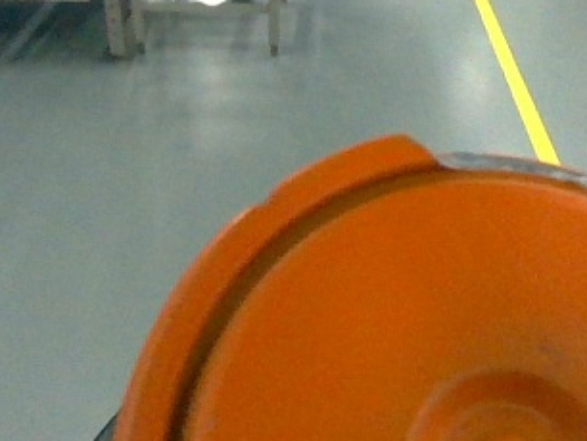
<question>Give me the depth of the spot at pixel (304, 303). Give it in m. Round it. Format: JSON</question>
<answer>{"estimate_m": 0.08}</answer>
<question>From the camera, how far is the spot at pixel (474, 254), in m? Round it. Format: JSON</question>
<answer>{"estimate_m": 0.08}</answer>
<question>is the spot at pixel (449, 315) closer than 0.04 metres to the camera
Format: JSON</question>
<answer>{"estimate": false}</answer>
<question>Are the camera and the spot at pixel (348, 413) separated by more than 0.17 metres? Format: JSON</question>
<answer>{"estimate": false}</answer>
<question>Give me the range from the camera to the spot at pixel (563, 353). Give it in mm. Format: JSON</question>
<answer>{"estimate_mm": 82}</answer>
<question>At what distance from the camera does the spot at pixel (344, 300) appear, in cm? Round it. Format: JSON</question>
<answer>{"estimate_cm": 8}</answer>
